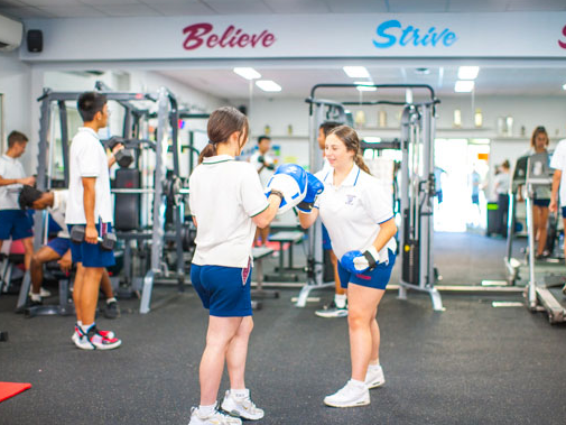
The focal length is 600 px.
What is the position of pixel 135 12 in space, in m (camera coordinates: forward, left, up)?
(6.28, 1.55, 2.09)

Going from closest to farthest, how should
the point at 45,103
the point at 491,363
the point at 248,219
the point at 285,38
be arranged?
the point at 248,219 < the point at 491,363 < the point at 45,103 < the point at 285,38

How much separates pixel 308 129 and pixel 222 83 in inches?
49.0

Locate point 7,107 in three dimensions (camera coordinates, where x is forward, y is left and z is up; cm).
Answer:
(648, 297, 114)

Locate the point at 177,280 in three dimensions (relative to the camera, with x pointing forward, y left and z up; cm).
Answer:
(625, 110, -71)

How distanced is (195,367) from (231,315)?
1.28 m

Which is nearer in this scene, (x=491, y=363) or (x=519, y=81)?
(x=491, y=363)

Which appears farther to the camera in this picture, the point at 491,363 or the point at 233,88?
the point at 233,88

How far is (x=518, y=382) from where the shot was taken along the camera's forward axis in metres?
3.34

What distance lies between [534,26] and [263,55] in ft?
8.95

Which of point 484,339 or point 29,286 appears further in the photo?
point 29,286

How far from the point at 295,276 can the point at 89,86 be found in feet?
11.3

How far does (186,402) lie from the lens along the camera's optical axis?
10.1ft

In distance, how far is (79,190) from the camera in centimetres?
392

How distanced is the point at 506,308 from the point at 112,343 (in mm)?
3425

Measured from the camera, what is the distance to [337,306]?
16.7 ft

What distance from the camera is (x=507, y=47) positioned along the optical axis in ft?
19.3

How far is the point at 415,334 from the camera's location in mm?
4462

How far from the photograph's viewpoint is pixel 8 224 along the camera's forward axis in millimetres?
5859

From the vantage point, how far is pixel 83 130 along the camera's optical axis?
3860 millimetres

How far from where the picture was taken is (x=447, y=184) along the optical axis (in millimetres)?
5870

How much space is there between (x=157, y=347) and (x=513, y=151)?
3856mm

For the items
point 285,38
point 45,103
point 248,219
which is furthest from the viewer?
point 285,38
